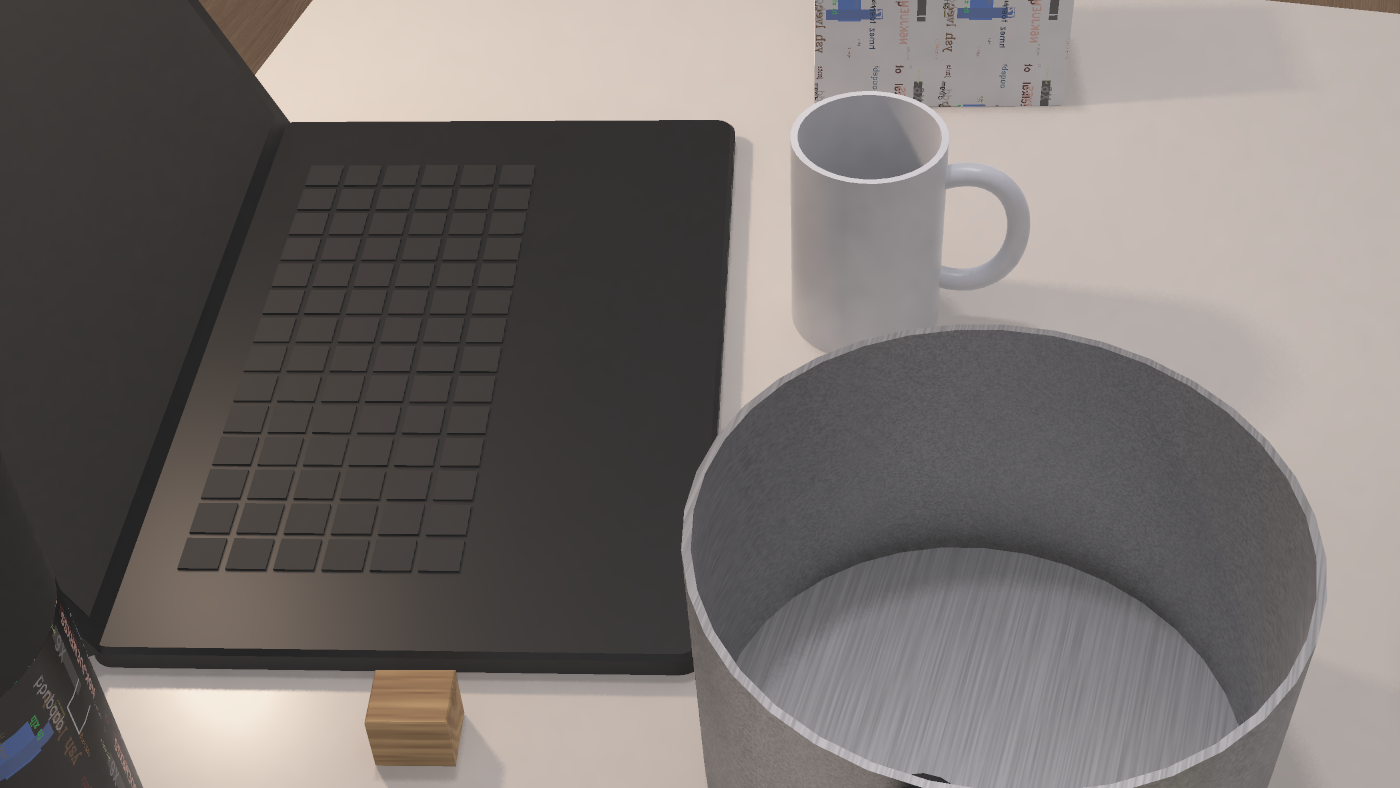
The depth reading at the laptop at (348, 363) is 0.811 metres.
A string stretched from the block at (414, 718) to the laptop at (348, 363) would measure 0.209 metres.
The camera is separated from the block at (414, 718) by 0.654 metres.
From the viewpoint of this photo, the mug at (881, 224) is 0.766 metres away.
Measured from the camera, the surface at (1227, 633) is 0.663 metres away.
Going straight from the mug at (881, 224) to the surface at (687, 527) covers 0.220 metres.
